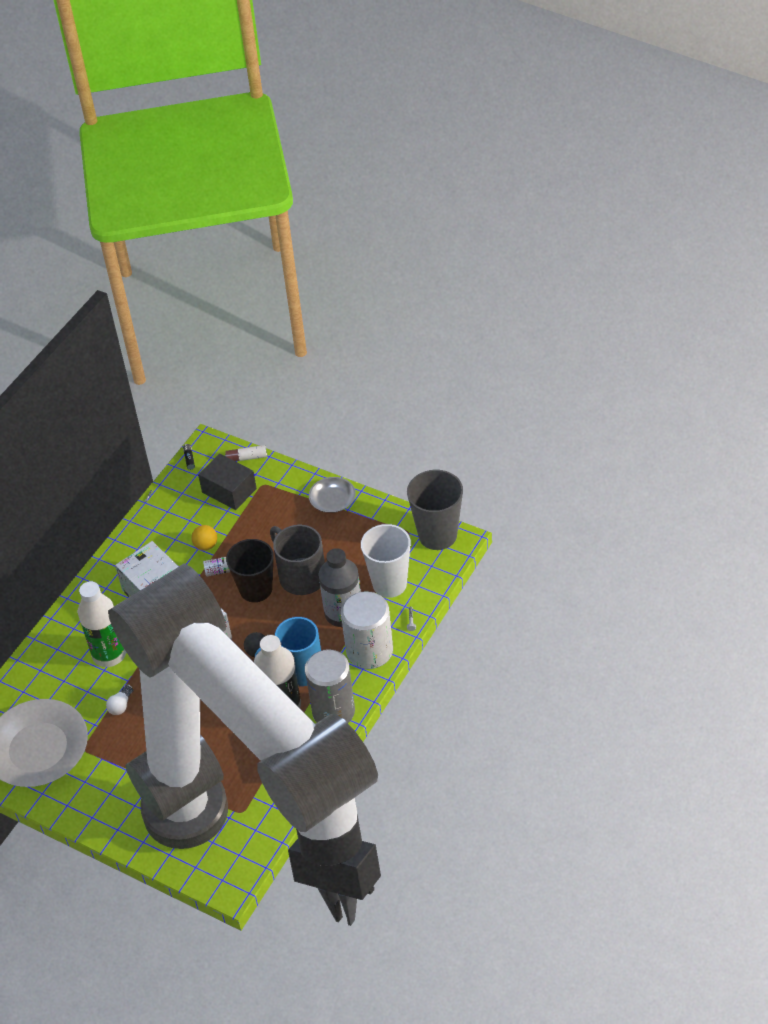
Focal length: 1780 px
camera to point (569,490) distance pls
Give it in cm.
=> 384 cm
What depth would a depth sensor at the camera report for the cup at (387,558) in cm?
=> 289 cm
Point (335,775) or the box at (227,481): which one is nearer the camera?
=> point (335,775)
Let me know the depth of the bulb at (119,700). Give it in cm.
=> 275 cm
